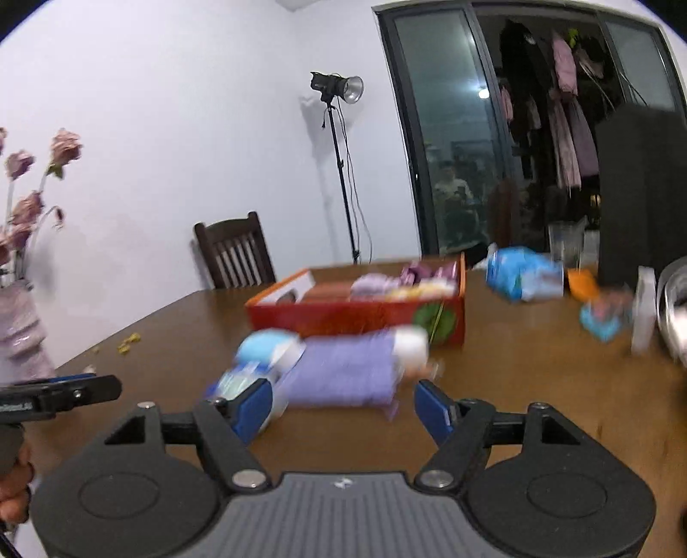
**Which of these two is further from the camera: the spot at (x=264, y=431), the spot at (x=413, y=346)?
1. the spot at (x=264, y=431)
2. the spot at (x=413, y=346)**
2

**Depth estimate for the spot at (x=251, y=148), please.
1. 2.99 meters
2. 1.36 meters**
2

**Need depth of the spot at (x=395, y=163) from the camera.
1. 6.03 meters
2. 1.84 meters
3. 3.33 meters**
2

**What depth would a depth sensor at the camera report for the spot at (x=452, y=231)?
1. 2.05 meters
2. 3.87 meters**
1

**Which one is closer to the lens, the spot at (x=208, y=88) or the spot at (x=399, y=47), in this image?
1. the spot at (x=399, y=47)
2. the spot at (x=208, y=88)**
2

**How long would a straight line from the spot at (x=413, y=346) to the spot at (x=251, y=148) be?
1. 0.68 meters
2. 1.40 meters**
2

